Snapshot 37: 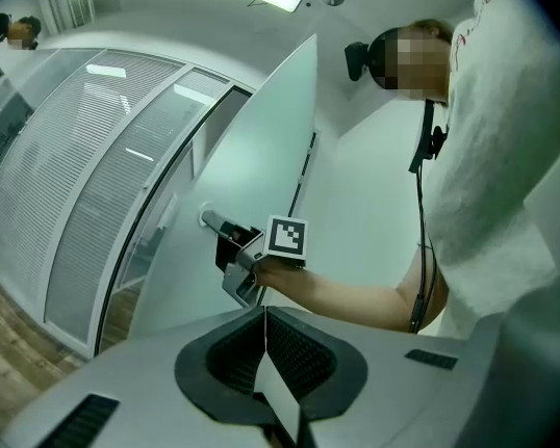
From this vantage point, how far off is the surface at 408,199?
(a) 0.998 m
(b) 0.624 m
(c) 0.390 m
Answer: b
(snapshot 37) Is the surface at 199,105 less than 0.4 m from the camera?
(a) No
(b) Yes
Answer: a
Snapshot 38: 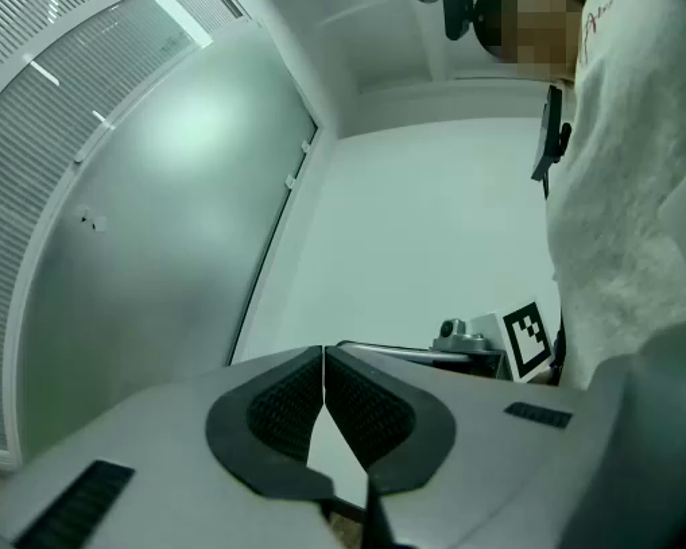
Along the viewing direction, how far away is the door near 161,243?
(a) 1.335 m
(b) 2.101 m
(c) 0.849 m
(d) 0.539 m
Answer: d
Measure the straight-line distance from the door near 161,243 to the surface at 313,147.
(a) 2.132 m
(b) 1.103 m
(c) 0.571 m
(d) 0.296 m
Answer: b
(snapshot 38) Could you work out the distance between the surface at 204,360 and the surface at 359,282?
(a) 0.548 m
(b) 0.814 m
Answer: b
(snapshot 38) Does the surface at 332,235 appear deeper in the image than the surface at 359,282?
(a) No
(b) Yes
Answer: b
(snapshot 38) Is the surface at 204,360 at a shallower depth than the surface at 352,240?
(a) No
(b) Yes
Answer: b
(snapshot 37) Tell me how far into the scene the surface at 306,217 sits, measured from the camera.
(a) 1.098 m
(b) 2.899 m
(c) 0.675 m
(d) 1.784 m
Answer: a
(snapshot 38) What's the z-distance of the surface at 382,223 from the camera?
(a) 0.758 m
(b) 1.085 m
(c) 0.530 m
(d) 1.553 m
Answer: b
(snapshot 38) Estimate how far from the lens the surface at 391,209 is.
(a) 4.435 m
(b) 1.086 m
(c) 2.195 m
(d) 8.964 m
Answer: b
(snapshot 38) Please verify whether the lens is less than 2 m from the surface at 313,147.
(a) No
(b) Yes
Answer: b
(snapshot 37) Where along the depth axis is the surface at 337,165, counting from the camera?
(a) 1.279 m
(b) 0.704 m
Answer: a
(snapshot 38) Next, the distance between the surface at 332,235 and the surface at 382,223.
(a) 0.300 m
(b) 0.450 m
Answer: a
